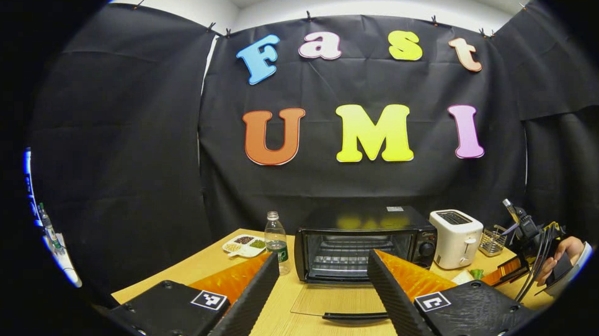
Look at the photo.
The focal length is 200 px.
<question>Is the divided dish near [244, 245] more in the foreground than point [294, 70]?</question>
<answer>Yes</answer>
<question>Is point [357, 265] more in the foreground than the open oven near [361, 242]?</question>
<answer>Yes</answer>
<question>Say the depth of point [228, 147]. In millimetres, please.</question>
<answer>915</answer>
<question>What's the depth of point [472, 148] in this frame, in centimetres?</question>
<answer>63.4</answer>
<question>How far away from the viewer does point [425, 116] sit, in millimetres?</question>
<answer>723</answer>
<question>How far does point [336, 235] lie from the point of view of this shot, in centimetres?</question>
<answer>38.8</answer>
